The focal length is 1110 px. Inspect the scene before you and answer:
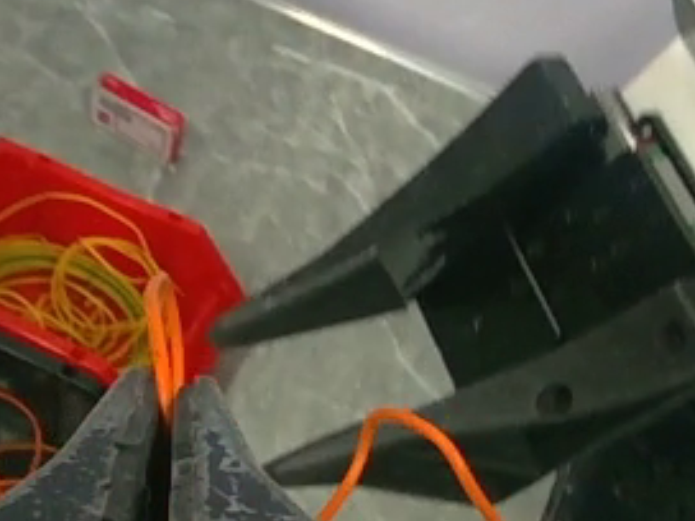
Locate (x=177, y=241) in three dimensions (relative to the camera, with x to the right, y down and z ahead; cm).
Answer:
(-10.2, -1.1, 64.6)

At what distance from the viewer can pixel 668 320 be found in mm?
269

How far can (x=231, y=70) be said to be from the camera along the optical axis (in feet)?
2.75

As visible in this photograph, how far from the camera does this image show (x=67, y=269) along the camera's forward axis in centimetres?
65.7

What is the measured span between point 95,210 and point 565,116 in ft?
1.36

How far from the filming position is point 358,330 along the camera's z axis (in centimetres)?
71.6

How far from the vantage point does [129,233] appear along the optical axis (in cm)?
65.1

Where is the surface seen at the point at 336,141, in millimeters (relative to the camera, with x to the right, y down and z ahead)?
(-11, -87, 816)

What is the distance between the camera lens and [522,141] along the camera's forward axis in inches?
11.60

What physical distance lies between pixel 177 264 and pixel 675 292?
42.6cm

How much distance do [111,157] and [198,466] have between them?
678mm

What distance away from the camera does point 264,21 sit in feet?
2.90

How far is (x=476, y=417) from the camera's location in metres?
0.29

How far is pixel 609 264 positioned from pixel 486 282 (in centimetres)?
4.6

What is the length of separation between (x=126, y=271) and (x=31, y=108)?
185 mm

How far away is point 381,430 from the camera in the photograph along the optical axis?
292mm

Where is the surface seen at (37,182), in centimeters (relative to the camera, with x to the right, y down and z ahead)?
(-18.8, -4.7, 65.0)

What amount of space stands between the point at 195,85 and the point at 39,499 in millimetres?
748
